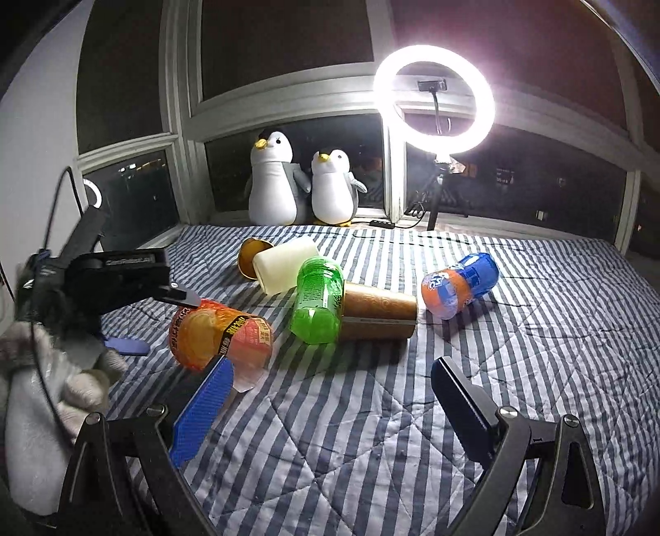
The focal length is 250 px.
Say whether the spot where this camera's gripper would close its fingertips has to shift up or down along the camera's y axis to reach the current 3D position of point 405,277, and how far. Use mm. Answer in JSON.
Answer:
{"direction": "up", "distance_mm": 50}

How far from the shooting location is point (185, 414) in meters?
0.07

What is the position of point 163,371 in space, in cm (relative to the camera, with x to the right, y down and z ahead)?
(-22.4, 11.5, 27.2)

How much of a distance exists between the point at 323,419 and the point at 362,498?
0.09 meters

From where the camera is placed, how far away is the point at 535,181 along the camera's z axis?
0.53 m

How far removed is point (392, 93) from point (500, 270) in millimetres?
489

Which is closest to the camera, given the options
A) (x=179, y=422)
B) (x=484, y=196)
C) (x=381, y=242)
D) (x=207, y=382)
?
(x=179, y=422)

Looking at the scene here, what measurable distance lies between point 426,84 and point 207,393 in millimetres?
673

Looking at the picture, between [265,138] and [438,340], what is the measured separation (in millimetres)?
640

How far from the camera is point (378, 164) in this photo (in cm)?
67.1

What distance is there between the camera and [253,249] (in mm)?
455

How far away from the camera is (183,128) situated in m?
0.69

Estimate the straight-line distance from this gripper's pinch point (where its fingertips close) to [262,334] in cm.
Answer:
13.6

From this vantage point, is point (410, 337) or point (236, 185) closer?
point (410, 337)

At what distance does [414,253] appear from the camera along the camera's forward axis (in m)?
0.50

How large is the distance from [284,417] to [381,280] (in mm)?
275

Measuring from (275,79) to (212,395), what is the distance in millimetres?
800

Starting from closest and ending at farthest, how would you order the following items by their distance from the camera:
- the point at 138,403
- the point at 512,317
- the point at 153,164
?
1. the point at 138,403
2. the point at 512,317
3. the point at 153,164

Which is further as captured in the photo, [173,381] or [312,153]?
[312,153]

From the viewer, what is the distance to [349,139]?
65.3cm

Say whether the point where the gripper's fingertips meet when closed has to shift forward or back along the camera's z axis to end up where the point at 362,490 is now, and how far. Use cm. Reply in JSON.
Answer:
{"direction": "forward", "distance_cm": 2.7}

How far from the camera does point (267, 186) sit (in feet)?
2.12

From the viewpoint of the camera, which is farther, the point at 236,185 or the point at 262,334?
the point at 236,185

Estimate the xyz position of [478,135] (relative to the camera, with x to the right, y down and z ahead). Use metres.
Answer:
(0.307, -0.314, 0.396)

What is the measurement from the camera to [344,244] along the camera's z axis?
0.55 meters

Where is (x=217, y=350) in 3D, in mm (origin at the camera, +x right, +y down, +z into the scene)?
(-107, 61, 217)

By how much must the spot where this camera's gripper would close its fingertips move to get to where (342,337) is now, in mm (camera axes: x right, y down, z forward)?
(12, 22, 153)
